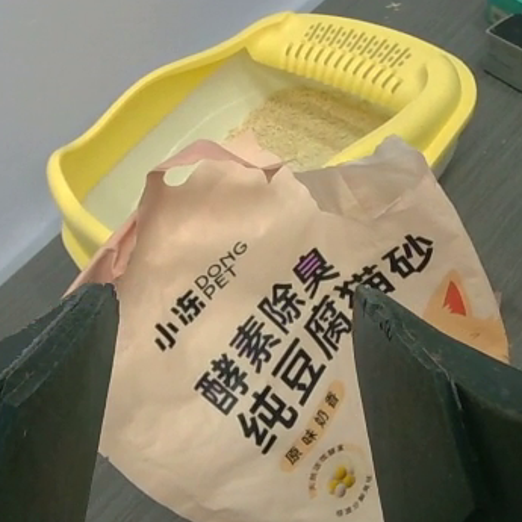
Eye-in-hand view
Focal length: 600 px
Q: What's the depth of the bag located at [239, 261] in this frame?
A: Somewhere near 30.2 centimeters.
